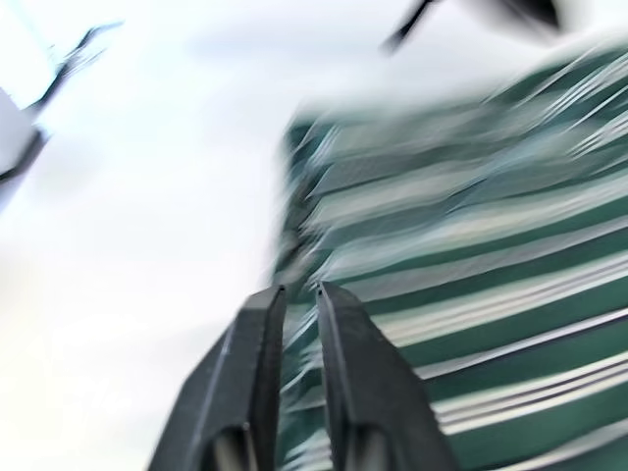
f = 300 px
Say how far the spot at (535, 294) is from the spot at (545, 370).
A) 18 mm B) 35 mm
Answer: B
For this image, is the camera closer to the spot at (593, 141) or not, when compared with the spot at (572, 322)?
A) Yes B) No
Answer: B
Need depth of the spot at (475, 250) from the camera.
A) 159 mm B) 283 mm C) 906 mm D) 507 mm
Answer: A
The spot at (545, 370) and the spot at (536, 234): which is further from the camera?
A) the spot at (536, 234) B) the spot at (545, 370)
Answer: A
Taking depth into account, what's the distance between the spot at (572, 322) and the spot at (536, 234)?
A) 48 mm B) 105 mm
Answer: A
For this image, determine the depth of the spot at (605, 257).
A) 75 mm B) 577 mm C) 148 mm D) 292 mm
Answer: C
